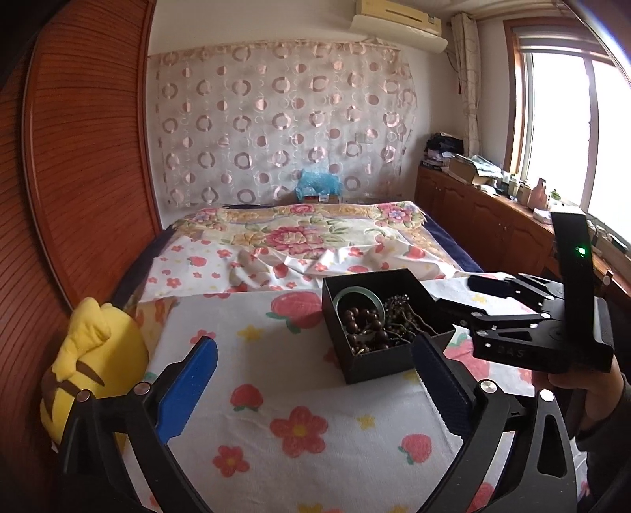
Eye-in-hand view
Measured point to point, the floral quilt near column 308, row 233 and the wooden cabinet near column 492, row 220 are 4 feet apart.
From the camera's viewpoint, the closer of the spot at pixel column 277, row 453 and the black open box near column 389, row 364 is the spot at pixel column 277, row 453.
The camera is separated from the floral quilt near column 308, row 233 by 4 feet.
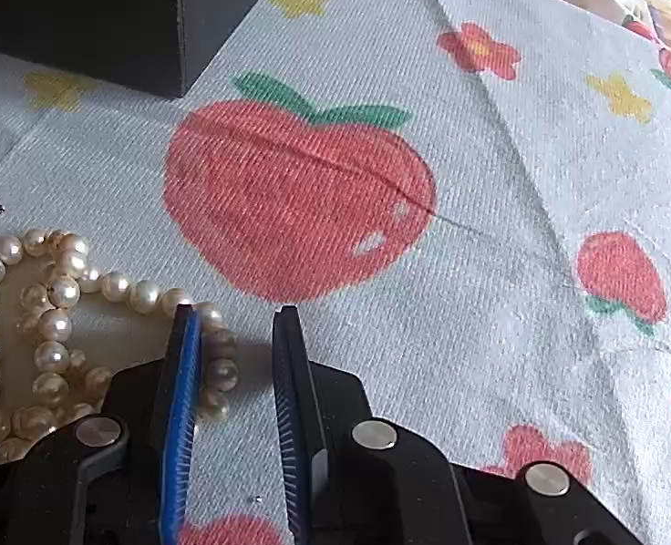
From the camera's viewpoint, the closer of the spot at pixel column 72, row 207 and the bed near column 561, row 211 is the spot at pixel column 72, row 207.
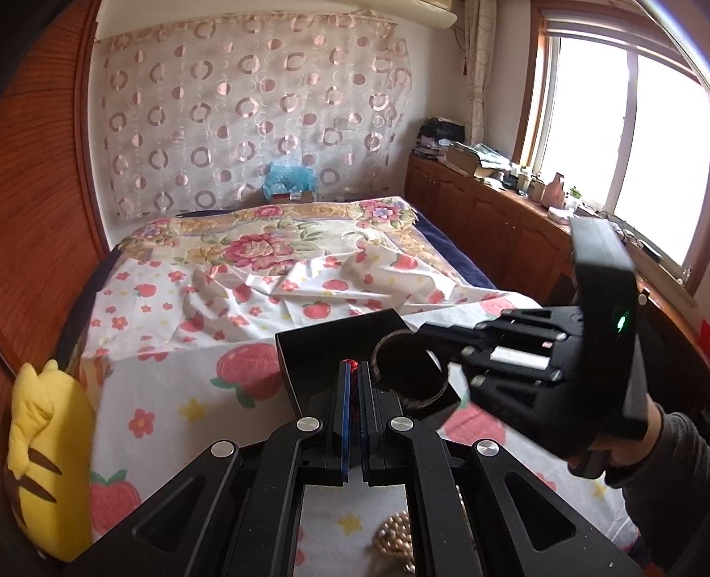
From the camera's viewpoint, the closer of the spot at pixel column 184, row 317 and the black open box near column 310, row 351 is the black open box near column 310, row 351.
